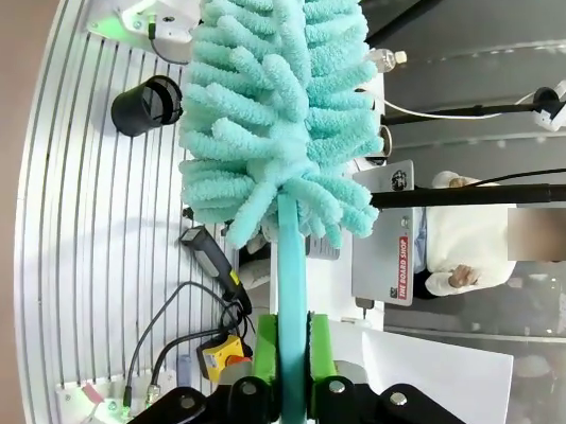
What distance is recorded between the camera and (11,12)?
0.329m

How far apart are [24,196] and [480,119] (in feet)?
7.830

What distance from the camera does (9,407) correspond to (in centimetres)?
31.1

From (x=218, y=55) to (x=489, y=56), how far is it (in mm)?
2519

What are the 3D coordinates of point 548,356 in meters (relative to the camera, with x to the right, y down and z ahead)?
(1.622, 0.850, 1.826)

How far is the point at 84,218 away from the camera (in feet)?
1.823

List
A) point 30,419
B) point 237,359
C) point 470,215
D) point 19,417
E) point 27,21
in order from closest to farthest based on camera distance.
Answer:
point 19,417 < point 27,21 < point 30,419 < point 237,359 < point 470,215

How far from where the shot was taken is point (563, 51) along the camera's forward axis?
5.921ft

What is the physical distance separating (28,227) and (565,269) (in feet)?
8.182

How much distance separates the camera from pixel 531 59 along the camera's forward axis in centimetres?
192.9

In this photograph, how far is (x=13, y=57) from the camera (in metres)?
0.339

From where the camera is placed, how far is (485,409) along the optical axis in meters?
0.498

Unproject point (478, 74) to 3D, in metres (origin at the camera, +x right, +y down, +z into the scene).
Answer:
(1.239, -0.881, 2.127)

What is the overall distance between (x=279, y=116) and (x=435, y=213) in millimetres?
1697

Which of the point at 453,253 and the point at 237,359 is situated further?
the point at 453,253

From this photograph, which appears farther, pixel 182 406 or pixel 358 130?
pixel 358 130

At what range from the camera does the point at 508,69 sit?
6.623 feet

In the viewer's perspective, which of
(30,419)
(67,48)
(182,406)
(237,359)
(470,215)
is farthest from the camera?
(470,215)

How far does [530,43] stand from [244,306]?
237.9 cm

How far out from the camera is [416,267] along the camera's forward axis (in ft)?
5.539

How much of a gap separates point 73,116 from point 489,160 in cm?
225.0

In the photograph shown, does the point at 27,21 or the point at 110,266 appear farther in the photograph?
the point at 110,266

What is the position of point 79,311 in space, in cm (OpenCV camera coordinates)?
(-32.1, 15.4, 53.4)
